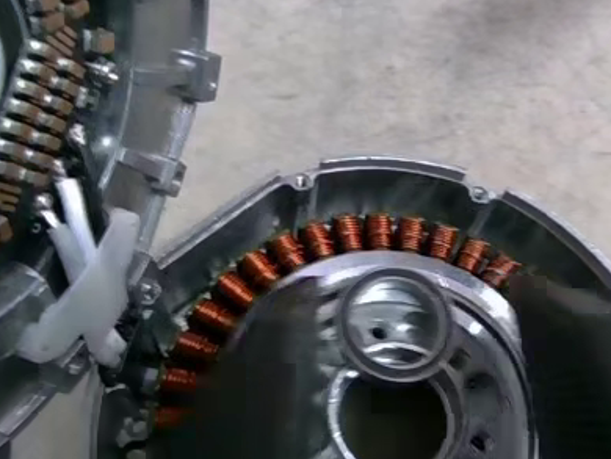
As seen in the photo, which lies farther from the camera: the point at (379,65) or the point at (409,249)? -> point at (379,65)
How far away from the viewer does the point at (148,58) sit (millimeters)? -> 93
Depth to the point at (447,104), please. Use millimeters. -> 154
